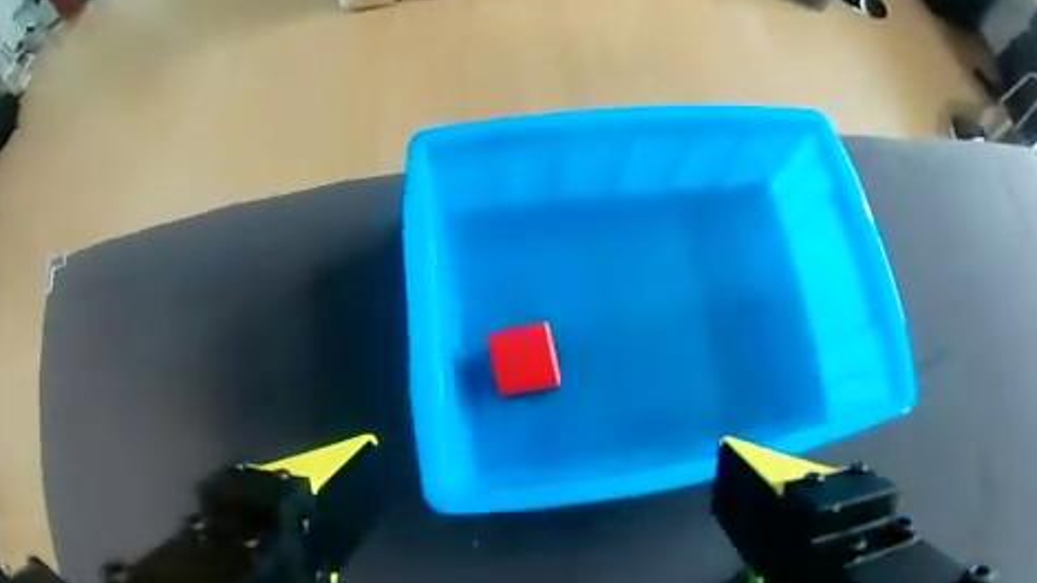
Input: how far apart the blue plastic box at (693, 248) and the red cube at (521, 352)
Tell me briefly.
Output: The distance is about 12.3 cm.
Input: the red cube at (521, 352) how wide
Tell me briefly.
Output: My estimate is 3.0 cm.
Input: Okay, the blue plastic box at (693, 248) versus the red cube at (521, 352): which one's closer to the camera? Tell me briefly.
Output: The red cube is closer.
